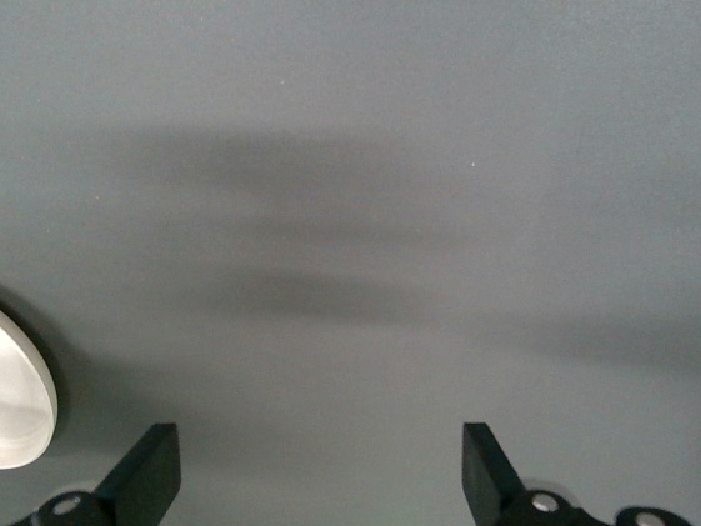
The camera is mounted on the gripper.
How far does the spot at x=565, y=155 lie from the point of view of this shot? The camera is 10.5 in from the spot at x=565, y=155.
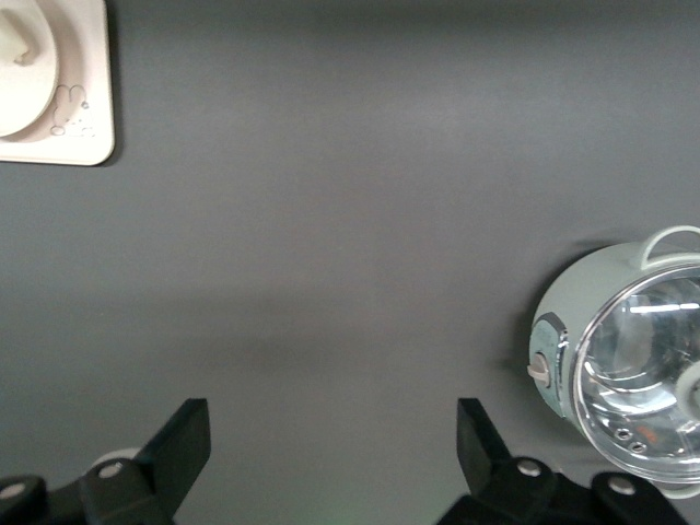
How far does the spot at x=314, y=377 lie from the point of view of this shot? The camera is 23.7 in from the spot at x=314, y=377.
